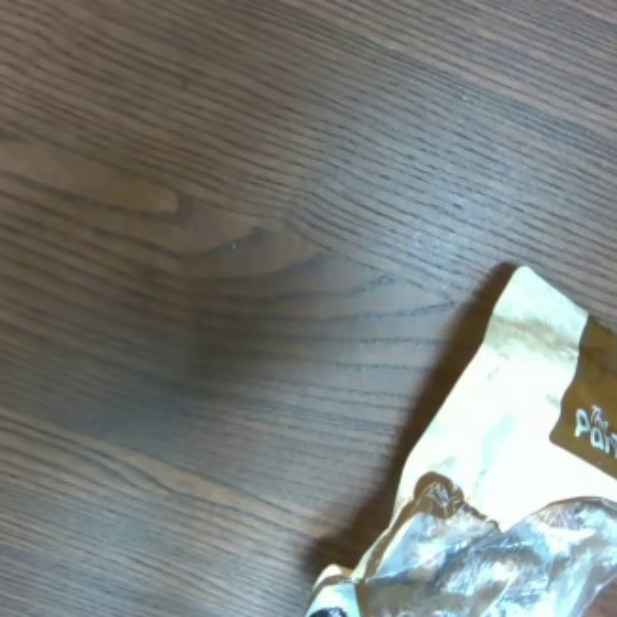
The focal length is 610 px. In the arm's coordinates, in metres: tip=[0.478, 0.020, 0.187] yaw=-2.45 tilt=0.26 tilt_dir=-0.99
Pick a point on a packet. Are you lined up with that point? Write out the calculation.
Packet: at (574, 448)
Where the gripper would land: (276, 331)
Offset right in the picture ~ 0.131 m
Offset up in the picture ~ -0.045 m
Picture right, in the arm's axes = (cos(yaw), sin(yaw)) = (cos(-2.45), sin(-2.45)) = (-0.770, -0.638)
Picture up, in the arm's axes = (-sin(yaw), cos(yaw)) = (0.638, -0.770)
Move = offset right * picture right + offset up * picture up = 0.131 * (-0.770, -0.638) + (-0.045) * (0.638, -0.770) = (-0.130, -0.049) m
Goal = tip + move = (0.478, 0.020) + (-0.130, -0.049) = (0.348, -0.029) m
Length of the move = sqrt((-0.130)**2 + (-0.049)**2) = 0.139 m
Lined up (within 0.02 m)? 0.139 >= 0.02, so no
